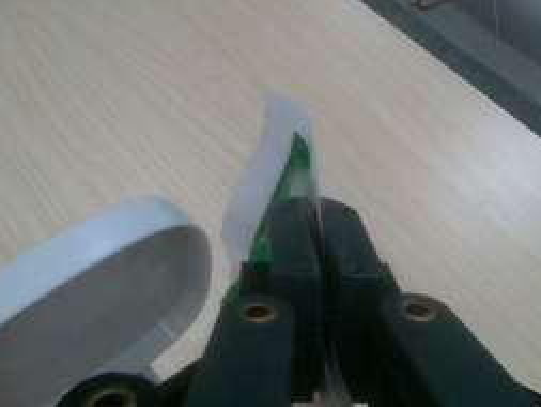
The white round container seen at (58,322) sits 4.5in from the camera.
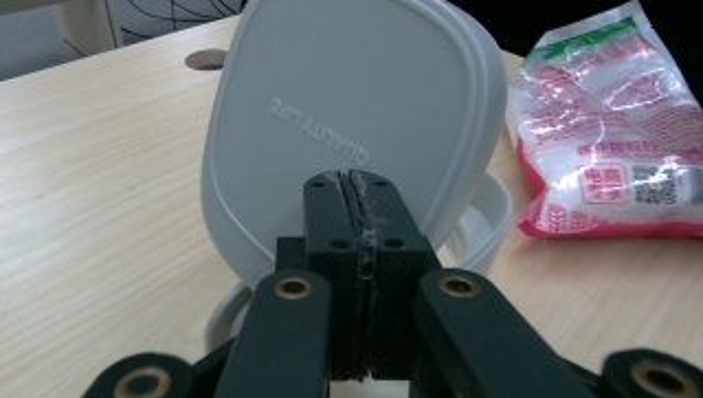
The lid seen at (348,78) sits 4.7in from the camera.
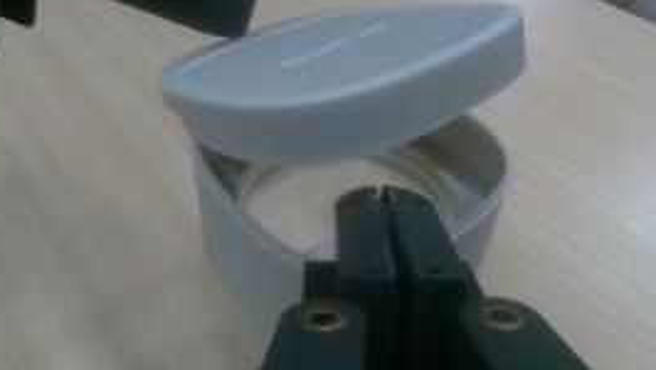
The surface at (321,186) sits 10.7in from the camera.
